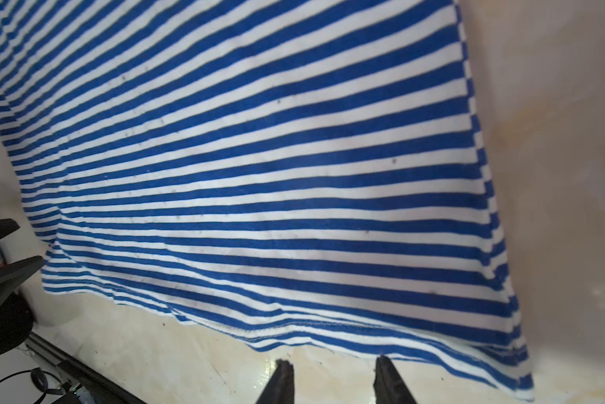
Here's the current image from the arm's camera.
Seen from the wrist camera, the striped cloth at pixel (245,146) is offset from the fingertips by 3.6 cm left.
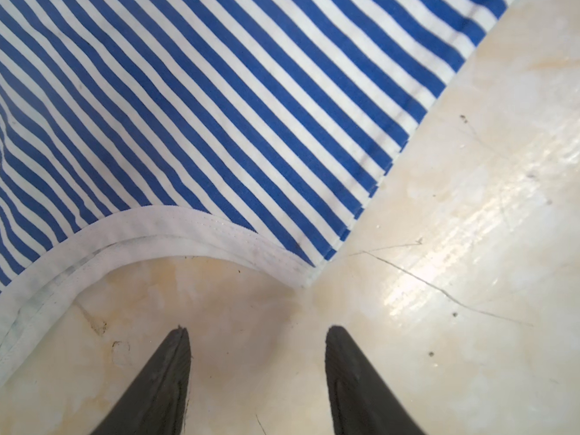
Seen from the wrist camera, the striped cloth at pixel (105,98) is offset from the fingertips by 6.9 cm left.
